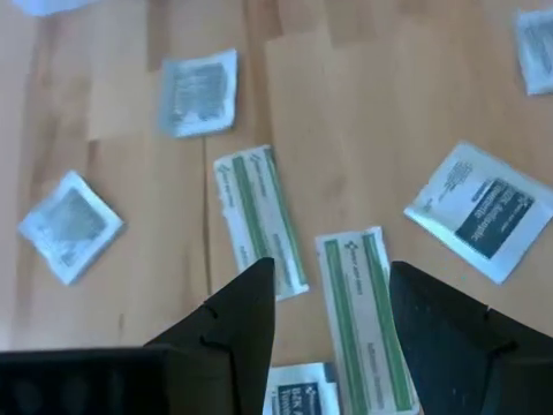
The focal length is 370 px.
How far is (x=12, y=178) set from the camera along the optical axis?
0.273 m

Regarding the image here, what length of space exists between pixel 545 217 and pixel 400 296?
0.122 m

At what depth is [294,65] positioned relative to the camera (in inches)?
9.25

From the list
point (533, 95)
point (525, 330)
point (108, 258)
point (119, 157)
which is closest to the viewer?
point (525, 330)

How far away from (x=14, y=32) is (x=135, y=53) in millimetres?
126

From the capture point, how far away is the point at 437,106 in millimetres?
200

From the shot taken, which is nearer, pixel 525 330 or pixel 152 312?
pixel 525 330

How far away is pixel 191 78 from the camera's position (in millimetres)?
252

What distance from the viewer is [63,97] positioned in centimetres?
28.3

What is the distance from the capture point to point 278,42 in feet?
0.800

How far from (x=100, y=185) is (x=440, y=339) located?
23.3 centimetres

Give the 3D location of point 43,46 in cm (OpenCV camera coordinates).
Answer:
(-18.3, -12.6, 30.6)

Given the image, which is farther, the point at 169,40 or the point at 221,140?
the point at 169,40

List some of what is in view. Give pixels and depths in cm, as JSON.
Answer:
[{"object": "green-and-white strip", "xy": [361, 314], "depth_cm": 18.0}]

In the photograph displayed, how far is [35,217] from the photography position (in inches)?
9.98

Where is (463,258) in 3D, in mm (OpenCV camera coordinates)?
(91, 25, 174)

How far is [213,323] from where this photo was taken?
69 mm

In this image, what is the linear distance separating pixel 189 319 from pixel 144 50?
0.256 metres
